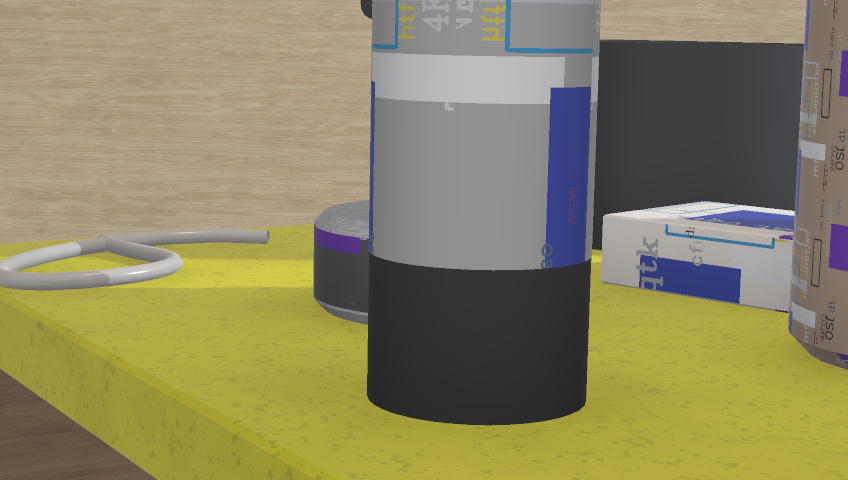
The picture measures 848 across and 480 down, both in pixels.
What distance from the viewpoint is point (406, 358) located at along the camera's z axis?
378 millimetres

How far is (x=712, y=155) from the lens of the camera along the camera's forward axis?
65.2 centimetres

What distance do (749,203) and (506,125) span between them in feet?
1.052

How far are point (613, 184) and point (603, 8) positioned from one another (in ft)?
10.234

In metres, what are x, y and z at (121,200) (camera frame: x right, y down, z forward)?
(-0.783, -0.102, 3.802)

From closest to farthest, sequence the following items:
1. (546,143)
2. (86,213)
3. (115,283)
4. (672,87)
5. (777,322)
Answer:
(546,143) → (777,322) → (115,283) → (672,87) → (86,213)

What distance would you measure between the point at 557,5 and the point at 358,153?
3422 millimetres

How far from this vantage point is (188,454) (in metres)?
0.395

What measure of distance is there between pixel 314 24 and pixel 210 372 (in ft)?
11.037

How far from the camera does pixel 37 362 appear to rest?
0.504 metres

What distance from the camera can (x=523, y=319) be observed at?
371 mm

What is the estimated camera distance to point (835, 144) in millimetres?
435

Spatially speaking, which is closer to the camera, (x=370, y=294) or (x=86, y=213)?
(x=370, y=294)

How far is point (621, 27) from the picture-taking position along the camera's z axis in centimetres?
371.9

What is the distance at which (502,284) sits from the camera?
1.210ft

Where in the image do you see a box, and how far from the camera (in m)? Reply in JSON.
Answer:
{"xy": [703, 252], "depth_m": 0.553}

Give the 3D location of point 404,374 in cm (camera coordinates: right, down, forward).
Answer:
(-0.5, 3.5, 37.9)

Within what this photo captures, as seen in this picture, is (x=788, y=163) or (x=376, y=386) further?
(x=788, y=163)
